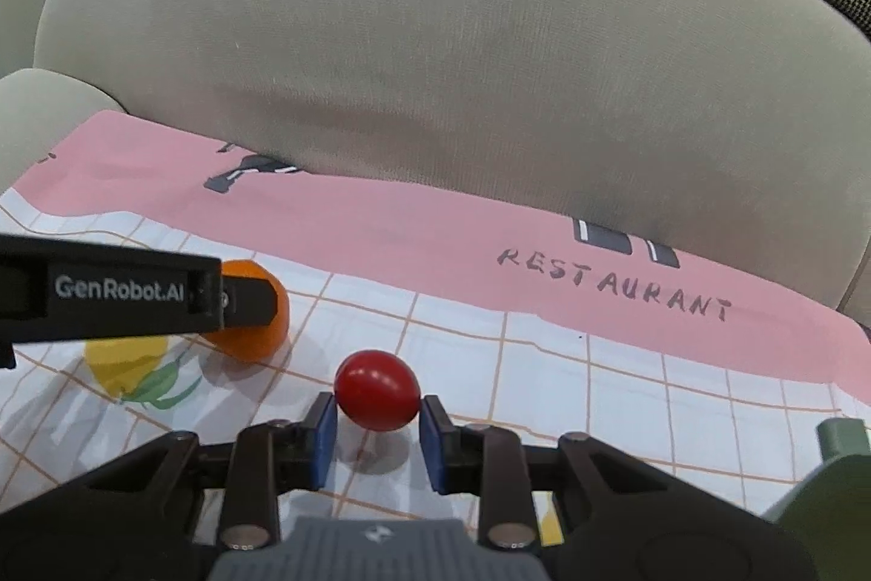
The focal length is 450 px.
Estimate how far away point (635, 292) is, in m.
0.249
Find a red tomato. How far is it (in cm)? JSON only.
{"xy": [378, 389], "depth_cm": 13.4}
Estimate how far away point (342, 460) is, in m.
0.175
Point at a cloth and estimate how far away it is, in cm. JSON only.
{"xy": [568, 375], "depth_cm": 20.7}
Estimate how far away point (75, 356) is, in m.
0.199
